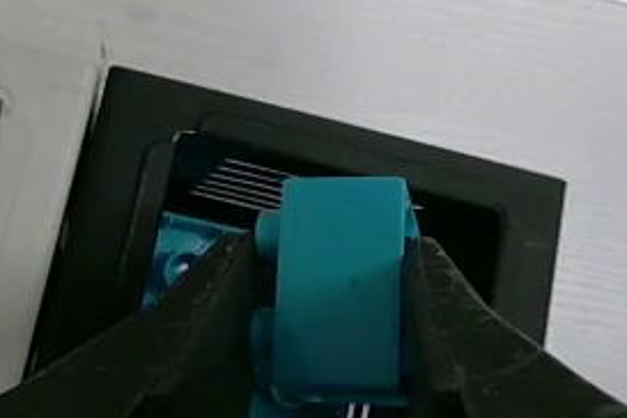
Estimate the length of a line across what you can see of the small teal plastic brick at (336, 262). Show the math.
Real size ≈ 3.3 cm
Edge pixels: (336, 180), (336, 403)
Size in the image = 403 - 180 = 223 px
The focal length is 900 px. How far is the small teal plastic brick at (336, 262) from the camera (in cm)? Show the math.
Depth = focal length · real size / size in the image = 900 · 3.3 / 223 = 13.3 cm
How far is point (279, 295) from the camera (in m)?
0.13
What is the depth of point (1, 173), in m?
0.17
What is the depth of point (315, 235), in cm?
13.6
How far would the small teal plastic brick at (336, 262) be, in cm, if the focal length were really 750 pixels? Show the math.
Depth = focal length · real size / size in the image = 750 · 3.3 / 223 = 11.1 cm
